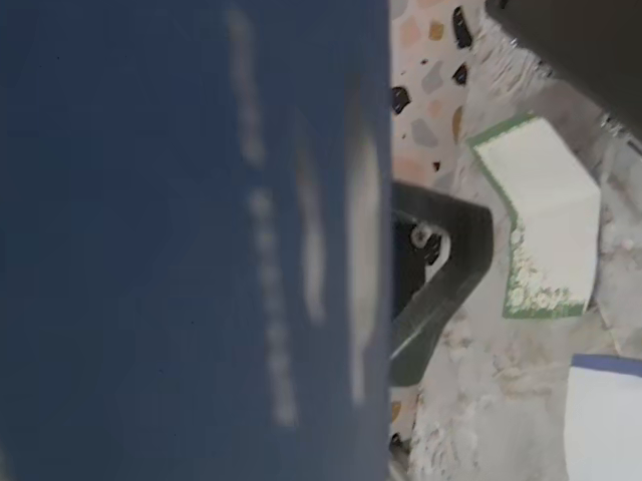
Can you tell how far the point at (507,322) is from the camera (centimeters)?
61.1 cm
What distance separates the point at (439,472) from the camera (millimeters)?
704 mm
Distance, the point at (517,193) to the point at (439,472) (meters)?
0.290 m
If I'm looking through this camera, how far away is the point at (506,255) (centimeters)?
62.0 cm
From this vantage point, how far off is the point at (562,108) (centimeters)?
55.4 cm
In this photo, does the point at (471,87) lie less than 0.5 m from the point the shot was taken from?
no
